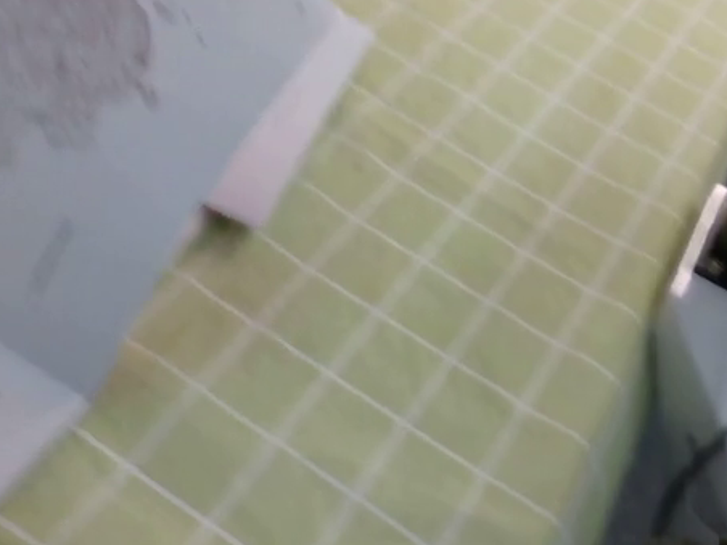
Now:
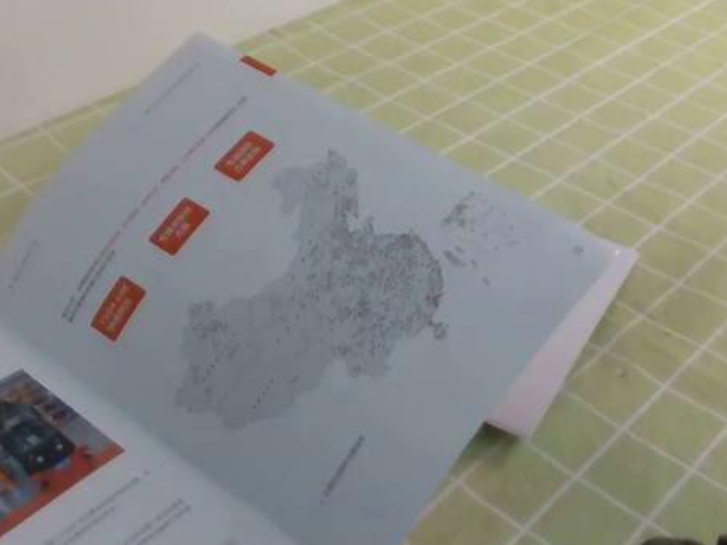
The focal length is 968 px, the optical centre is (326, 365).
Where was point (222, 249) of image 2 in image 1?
out of view
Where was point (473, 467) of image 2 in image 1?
[203, 260]
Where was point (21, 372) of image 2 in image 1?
out of view
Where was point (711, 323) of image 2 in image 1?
[445, 110]
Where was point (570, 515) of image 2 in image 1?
[304, 308]
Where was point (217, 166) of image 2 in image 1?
out of view
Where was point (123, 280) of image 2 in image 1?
out of view
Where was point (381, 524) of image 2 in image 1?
[101, 323]
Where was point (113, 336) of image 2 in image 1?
out of view
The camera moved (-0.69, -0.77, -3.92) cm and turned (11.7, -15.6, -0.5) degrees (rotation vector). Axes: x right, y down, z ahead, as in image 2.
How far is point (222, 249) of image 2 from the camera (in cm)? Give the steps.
Same point in image 1: out of view, so can't triangulate
Depth ≈ 51.1 cm
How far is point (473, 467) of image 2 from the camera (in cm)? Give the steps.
Same point in image 1: (203, 260)
Lens distortion: small
Without the rotation = (203, 260) rotated by (-11.7, 15.6, 0.5) degrees = (469, 460)
Disparity in y = 460 - 467 = -7 px, too small to triangulate
Depth ≈ 48.4 cm
